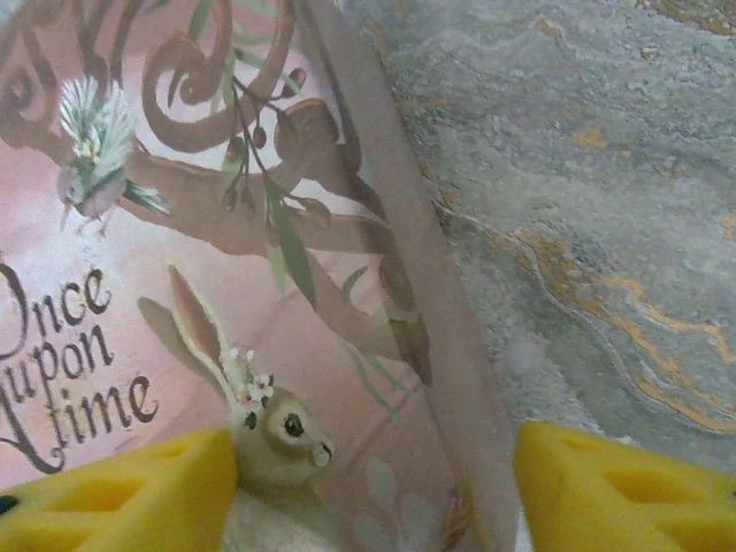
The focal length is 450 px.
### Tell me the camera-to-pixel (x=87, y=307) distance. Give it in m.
0.106 metres

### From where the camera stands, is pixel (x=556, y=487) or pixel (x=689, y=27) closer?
Pixel (x=556, y=487)

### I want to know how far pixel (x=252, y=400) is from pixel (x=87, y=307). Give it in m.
0.050 metres

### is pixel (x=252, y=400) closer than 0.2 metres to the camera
Yes

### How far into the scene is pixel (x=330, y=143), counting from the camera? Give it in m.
0.087 metres

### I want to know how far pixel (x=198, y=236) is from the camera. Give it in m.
0.095 metres

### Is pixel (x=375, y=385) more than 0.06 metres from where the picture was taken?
Yes

